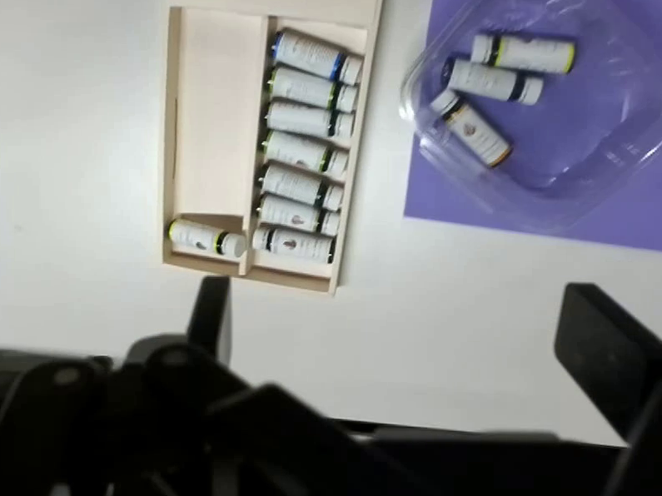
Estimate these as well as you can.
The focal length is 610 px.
(1) How long would a straight line from point (203, 225) to the off-white table at (64, 146) be?
Solution: The straight-line distance between point (203, 225) and the off-white table at (64, 146) is 16.6 cm.
(2) Give the pixel coordinates of a single bottle.
Solution: (197, 238)
